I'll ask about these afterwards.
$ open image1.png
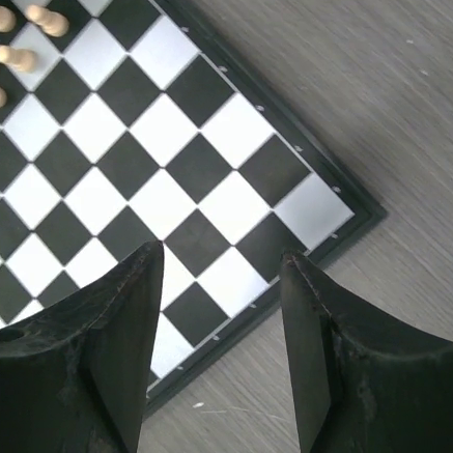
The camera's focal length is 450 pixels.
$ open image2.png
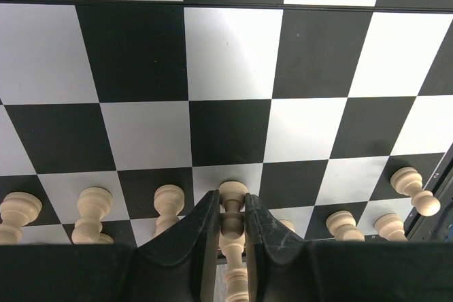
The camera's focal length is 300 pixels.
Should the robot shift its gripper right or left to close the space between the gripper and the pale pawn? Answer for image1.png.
left
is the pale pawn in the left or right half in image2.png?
left
